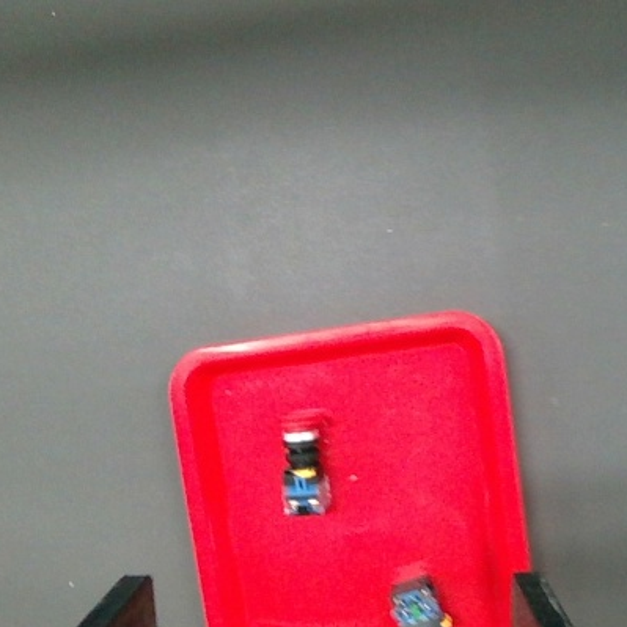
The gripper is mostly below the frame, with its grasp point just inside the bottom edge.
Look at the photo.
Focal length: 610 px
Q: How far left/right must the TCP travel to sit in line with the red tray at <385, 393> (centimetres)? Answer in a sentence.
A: The sideways correction needed to align the end effector with the red tray at <385, 393> is 1.9 centimetres to the right.
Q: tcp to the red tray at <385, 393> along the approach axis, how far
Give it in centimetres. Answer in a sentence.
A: The red tray at <385, 393> lies ahead of the gripper tips, along the gripper axis, by 33.6 centimetres.
